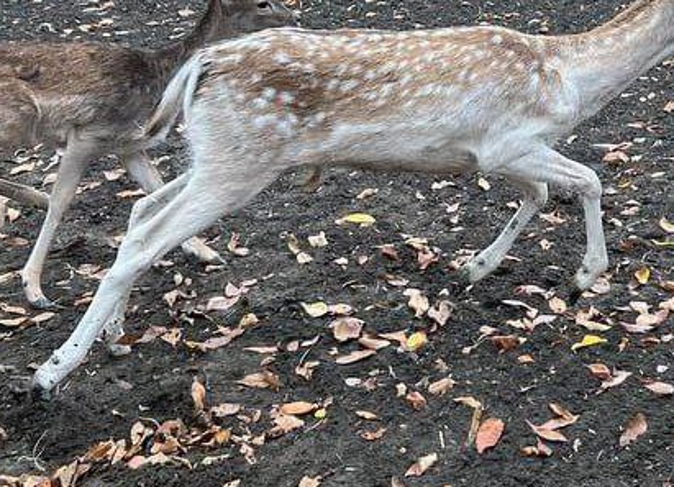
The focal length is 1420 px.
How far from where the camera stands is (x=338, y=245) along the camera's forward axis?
6.90m

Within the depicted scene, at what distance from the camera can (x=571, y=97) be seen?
20.2 feet

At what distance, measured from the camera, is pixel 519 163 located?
6.01m

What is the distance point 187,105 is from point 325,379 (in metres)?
1.26

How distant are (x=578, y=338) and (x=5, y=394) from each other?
7.66 feet

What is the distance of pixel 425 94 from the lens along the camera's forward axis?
5894 millimetres

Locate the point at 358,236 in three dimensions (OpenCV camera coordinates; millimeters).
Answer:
(106, -34, 6972)

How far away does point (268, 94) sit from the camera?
578cm

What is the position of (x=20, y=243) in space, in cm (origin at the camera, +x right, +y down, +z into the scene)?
(-155, -1, 712)

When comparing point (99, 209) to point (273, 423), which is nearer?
point (273, 423)

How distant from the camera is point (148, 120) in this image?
22.2ft

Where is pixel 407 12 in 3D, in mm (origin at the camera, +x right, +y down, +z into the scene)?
(511, -1681, 10202)

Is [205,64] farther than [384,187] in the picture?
No

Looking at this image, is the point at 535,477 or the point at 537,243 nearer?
the point at 535,477

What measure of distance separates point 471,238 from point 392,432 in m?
1.68

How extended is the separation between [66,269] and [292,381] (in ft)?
5.14

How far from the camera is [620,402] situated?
18.0 feet

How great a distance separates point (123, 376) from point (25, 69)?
173 centimetres

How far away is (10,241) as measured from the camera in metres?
7.13

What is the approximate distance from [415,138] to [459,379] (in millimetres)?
1013

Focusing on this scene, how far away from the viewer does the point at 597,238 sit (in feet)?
20.0
